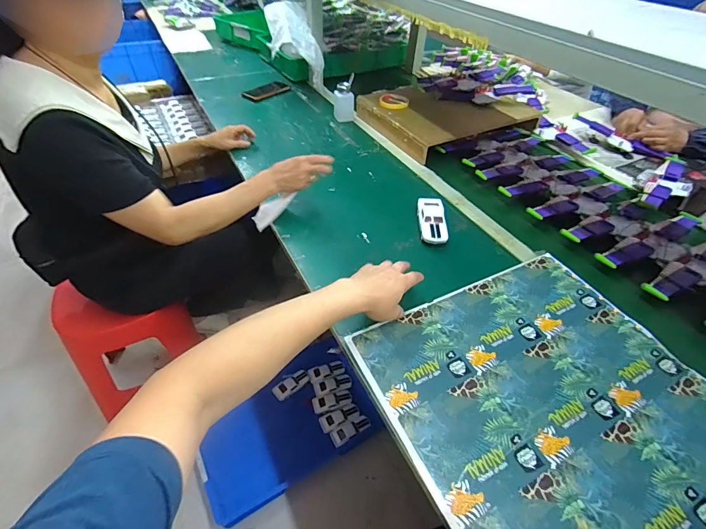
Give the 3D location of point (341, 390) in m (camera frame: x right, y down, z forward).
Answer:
(-0.042, 0.445, 1.296)

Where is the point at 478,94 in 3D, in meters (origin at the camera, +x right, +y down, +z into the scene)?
(0.394, -0.532, 1.146)

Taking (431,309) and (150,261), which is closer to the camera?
(431,309)

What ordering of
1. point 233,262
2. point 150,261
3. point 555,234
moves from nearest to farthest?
point 555,234 < point 150,261 < point 233,262

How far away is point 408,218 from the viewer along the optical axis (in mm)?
812

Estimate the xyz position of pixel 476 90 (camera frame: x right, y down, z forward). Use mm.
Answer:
(387, -548, 1150)

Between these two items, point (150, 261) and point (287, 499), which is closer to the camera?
point (150, 261)

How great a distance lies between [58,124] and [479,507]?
0.817m

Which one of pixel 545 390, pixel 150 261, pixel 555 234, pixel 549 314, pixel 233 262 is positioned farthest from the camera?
pixel 233 262

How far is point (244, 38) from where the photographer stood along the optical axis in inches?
66.93

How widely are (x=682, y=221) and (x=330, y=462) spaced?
3.730 ft

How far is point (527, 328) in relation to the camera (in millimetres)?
618

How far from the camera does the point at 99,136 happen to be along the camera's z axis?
0.631m

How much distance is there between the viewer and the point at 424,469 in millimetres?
459

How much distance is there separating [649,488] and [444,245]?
18.38 inches

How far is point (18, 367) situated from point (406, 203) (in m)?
1.582

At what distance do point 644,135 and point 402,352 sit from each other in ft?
3.438

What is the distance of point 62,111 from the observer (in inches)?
22.91

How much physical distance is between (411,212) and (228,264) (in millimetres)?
534

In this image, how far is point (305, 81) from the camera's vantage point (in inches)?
55.24

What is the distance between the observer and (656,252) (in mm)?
737

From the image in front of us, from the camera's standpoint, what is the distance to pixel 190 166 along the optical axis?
1318 millimetres

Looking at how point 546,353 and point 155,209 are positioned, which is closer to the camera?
point 546,353
